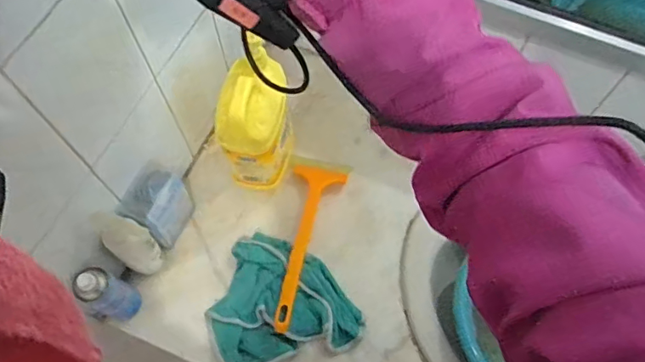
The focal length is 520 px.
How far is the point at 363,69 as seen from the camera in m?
0.320

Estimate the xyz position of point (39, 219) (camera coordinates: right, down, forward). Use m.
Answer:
(-0.327, 0.045, 0.620)

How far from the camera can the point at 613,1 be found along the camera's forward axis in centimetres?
113.0

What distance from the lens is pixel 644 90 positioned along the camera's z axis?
74.2 cm

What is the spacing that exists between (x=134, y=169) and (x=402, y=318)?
45.4 cm

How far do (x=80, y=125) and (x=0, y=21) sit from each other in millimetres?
171

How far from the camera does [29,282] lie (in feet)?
1.217

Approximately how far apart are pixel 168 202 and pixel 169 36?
0.236 m

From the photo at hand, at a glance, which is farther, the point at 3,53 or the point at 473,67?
the point at 3,53

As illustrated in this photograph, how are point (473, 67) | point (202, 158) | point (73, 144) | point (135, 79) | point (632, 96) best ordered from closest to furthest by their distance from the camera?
1. point (473, 67)
2. point (73, 144)
3. point (135, 79)
4. point (632, 96)
5. point (202, 158)

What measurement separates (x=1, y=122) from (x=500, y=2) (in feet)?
2.058

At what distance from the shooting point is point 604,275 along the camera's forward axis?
0.718 feet

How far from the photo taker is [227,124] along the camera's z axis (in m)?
0.705

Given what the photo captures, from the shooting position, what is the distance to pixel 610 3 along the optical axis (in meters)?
1.133

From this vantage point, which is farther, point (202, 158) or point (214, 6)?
point (202, 158)

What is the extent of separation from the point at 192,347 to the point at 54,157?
33.5cm

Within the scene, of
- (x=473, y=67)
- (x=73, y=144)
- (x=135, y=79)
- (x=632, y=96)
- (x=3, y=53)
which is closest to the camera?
(x=473, y=67)

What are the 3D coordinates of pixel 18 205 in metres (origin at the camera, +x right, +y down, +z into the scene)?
(-0.330, 0.027, 0.583)

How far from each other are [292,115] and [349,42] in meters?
0.567

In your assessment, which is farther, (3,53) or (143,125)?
(143,125)

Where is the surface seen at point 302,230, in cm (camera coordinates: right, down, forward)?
(-3.1, 8.1, 84.4)

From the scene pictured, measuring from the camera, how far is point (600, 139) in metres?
0.283

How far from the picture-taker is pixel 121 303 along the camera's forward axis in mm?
769
